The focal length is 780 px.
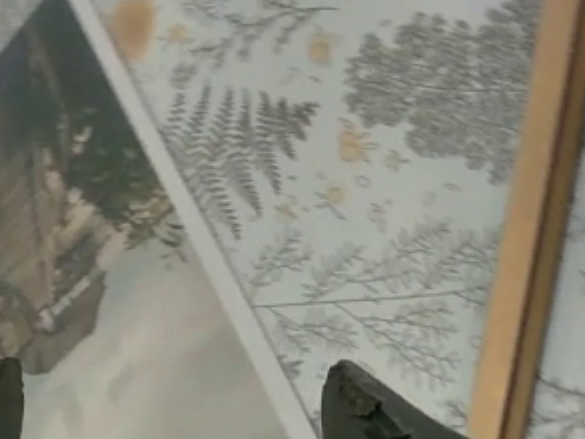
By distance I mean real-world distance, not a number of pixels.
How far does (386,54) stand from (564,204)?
0.397ft

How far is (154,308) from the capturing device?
49.3 centimetres

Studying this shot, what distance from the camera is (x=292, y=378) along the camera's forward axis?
43.1cm

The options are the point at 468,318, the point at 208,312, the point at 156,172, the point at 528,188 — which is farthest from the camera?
the point at 156,172

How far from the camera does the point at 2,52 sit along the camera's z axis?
23.84 inches

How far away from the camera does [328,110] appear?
43.5cm

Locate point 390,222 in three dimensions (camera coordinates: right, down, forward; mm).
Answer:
(48, 2, 409)

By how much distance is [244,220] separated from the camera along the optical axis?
0.460 m

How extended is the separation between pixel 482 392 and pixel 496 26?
0.556 feet

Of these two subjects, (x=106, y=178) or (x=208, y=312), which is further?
(x=106, y=178)

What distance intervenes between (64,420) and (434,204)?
0.303m

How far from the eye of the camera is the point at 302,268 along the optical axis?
43.5cm

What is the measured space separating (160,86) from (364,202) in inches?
6.67

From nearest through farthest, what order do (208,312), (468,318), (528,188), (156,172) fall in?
(528,188)
(468,318)
(208,312)
(156,172)

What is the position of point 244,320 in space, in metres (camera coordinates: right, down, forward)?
(-0.028, 0.059, 0.453)

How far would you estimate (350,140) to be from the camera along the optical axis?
0.427m

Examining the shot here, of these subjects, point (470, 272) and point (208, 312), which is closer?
point (470, 272)

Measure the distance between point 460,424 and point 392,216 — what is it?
107mm

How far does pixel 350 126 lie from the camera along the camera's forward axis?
428mm

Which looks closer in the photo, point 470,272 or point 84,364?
point 470,272

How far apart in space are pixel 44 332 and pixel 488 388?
331 mm

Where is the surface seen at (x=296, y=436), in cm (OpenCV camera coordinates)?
(0.2, 11.9, 42.6)

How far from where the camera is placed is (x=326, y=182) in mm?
432
